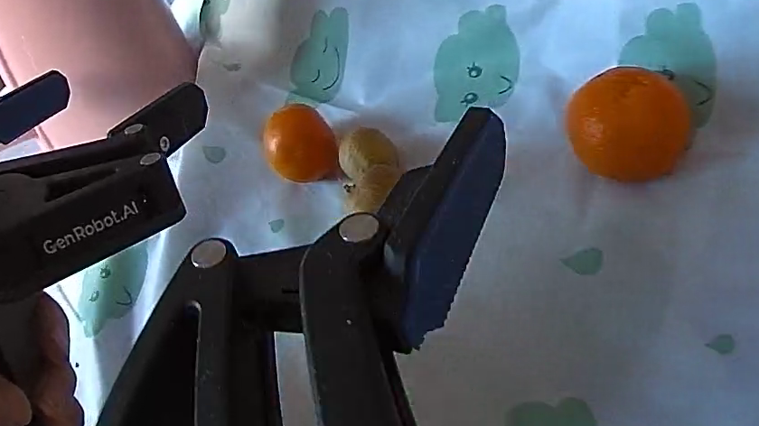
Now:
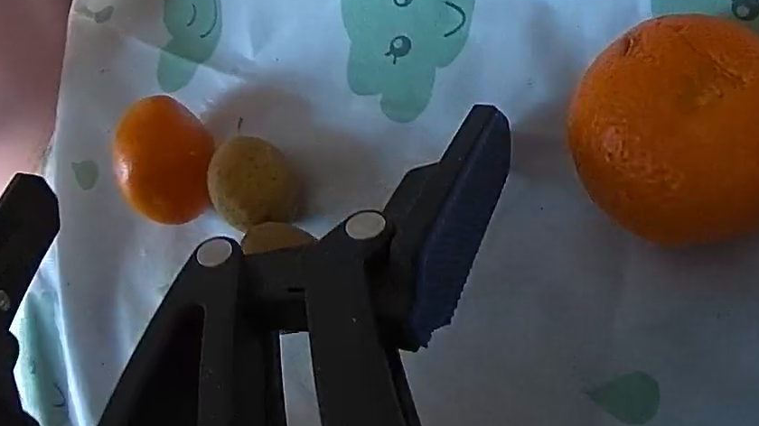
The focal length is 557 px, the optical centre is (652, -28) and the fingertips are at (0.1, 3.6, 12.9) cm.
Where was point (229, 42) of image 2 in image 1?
[346, 93]
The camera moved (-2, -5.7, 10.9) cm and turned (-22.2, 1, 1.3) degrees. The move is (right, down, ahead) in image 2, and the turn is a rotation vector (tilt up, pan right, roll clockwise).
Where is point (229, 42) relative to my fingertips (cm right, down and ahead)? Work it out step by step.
In image 1: (346, 93)
Lens distortion: noticeable, but triangulation still works here
Without the rotation = (346, 93) rotated by (22.2, -1, -1.3) degrees = (337, -118)
Disparity in y = -118 - 42 = -160 px
Pixels from centre = -118 - (-28) = -90 px
Depth = (focal length * move down - pixels from centre * move ahead) / disparity = (557 * (-5.7) - (-90) * 10.9) / (-160) = (-3174.9 - (-981)) / (-160) = -2193.9 / (-160) = 13.7 cm
Right of the camera ≈ -13.4 cm
Down from the camera ≈ 2.2 cm
Offset = (right, down, depth) - fingertips = (-13.4, 2.2, 13.7) - (0.1, 3.6, 12.9) = (-13.5, -1.4, 0.8) cm
If I closed now, would that point be between the fingertips? no
